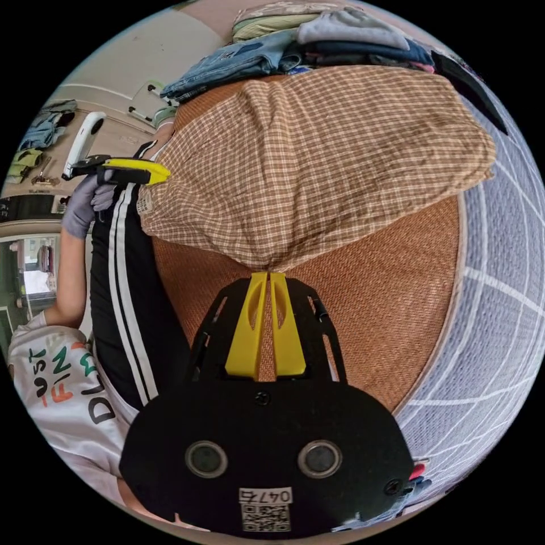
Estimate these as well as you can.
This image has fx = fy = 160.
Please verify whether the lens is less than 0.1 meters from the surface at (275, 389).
yes
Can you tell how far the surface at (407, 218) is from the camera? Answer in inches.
4.3 inches
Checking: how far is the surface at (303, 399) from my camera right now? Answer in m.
0.044 meters
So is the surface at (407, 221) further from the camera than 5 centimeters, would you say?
yes
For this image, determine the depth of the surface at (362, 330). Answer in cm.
14.0 centimeters
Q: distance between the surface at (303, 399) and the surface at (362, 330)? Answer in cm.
12.4 centimeters
